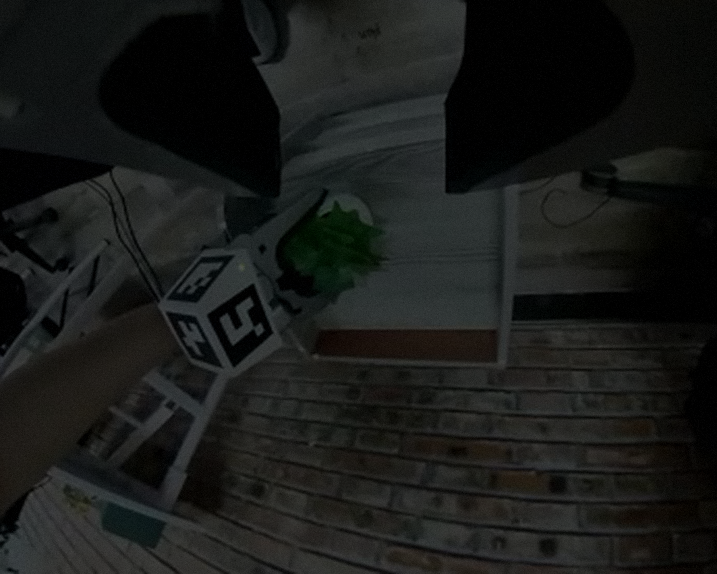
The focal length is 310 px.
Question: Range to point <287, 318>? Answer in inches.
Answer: 11.1 inches

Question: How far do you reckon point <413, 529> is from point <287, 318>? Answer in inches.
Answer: 19.8 inches

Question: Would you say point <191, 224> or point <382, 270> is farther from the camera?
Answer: point <191, 224>

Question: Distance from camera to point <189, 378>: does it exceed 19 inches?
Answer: yes

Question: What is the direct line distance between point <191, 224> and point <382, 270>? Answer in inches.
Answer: 31.7 inches

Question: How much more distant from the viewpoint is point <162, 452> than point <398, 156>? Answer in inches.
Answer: 20.0 inches

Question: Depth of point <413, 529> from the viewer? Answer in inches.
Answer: 18.9 inches

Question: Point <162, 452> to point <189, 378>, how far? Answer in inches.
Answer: 11.9 inches

